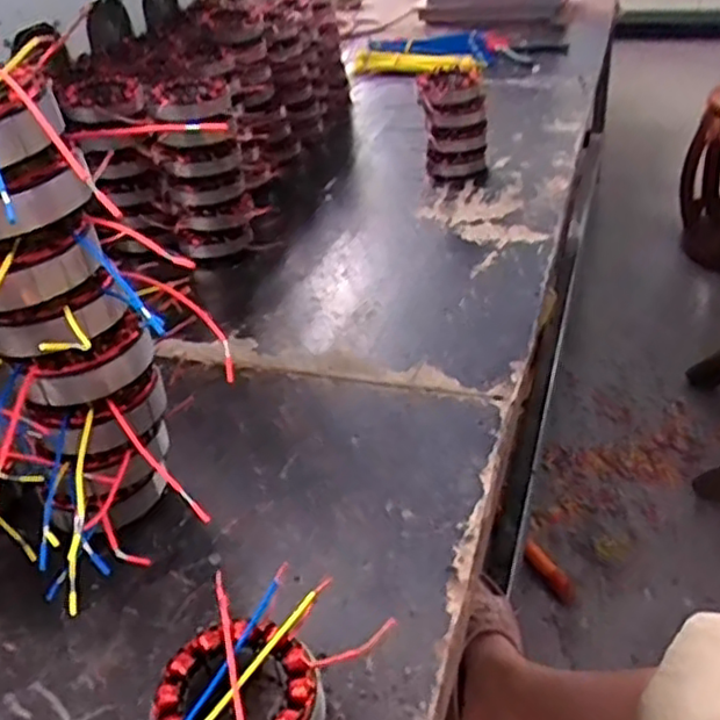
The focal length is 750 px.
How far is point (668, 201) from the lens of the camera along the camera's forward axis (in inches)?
70.27

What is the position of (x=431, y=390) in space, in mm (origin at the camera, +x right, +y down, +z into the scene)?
(60, 26, 634)

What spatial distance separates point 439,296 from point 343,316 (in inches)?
3.88

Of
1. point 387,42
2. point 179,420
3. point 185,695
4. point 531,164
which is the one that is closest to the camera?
point 185,695

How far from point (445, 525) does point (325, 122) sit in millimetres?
864

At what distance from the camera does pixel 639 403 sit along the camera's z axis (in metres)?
1.376

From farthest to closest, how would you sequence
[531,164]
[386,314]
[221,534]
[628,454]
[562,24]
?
[562,24], [628,454], [531,164], [386,314], [221,534]

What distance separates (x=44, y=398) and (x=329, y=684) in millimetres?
241

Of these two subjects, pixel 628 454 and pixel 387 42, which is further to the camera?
pixel 387 42

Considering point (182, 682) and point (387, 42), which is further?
point (387, 42)

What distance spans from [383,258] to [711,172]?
1.314m

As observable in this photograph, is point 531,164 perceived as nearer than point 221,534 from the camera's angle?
No

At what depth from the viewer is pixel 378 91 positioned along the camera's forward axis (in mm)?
1368

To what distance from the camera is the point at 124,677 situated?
443 mm

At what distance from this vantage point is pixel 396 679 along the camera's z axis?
0.423 m

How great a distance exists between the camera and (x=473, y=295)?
75.9cm

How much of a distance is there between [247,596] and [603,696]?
0.362 meters

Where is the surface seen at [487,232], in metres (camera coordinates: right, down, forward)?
(0.147, -0.147, 0.871)

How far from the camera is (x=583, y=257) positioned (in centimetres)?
164.7

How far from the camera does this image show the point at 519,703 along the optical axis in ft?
2.358

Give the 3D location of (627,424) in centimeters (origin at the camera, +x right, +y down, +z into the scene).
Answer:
(47.9, 11.5, 134.7)

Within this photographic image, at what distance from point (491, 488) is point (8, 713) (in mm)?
336

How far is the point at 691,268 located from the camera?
172.0 cm
